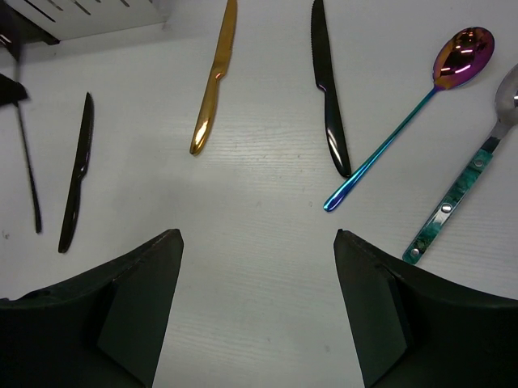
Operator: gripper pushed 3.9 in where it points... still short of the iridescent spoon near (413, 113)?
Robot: Yep
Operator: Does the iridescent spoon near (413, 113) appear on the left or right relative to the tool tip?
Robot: Right
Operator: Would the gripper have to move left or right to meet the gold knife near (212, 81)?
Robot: Left
